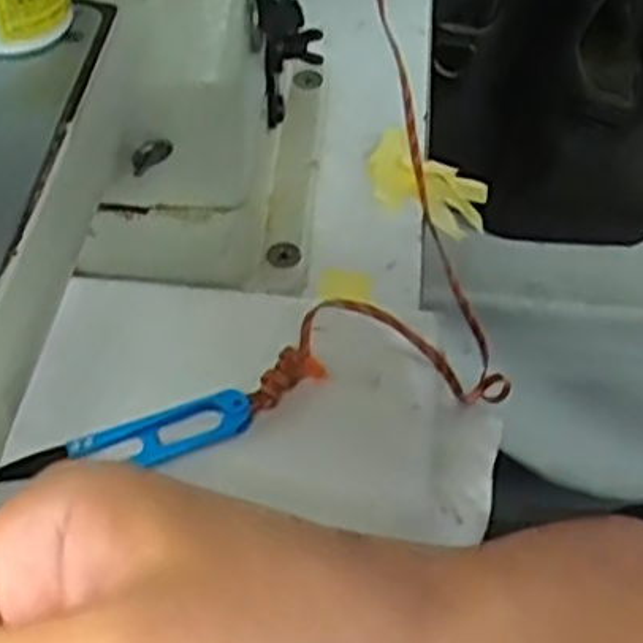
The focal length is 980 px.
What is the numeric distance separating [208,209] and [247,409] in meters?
0.08

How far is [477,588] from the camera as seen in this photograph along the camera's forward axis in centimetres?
20.4

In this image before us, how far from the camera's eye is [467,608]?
0.20 meters

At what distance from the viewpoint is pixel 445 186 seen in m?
0.49

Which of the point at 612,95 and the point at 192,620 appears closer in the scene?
the point at 192,620

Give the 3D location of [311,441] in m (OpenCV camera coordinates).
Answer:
(-0.004, 0.046, 0.371)

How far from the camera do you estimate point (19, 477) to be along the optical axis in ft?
1.19

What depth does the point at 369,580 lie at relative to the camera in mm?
190

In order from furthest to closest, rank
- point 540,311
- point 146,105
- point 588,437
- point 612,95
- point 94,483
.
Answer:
point 588,437 → point 540,311 → point 612,95 → point 146,105 → point 94,483

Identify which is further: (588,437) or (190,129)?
(588,437)

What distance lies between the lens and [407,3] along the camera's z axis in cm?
56.4

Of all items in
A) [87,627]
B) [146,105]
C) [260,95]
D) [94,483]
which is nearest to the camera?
[87,627]

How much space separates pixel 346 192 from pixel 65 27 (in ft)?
0.63

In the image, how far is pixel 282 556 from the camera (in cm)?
18.5

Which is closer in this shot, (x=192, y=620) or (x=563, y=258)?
(x=192, y=620)

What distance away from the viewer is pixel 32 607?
0.19 meters

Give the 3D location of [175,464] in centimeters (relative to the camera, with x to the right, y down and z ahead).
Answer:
(-5.4, 5.3, 36.2)

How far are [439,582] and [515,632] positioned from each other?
0.02 metres

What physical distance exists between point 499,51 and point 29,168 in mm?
396

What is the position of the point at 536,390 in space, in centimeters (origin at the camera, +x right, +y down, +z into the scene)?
(17.1, 5.5, 77.6)

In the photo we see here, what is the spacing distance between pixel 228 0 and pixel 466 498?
0.708 feet

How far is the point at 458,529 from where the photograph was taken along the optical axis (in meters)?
0.40

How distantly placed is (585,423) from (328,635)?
26.20 inches
